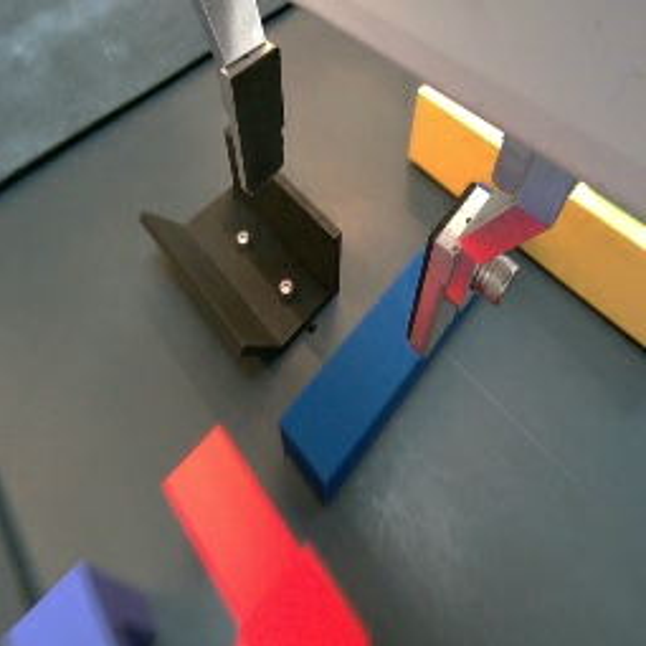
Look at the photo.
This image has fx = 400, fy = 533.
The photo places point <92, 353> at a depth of 27.3 centimeters.
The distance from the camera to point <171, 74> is 40.3 centimeters.
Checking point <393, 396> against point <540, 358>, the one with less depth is point <393, 396>.
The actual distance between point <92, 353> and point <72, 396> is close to 2.6 centimeters.
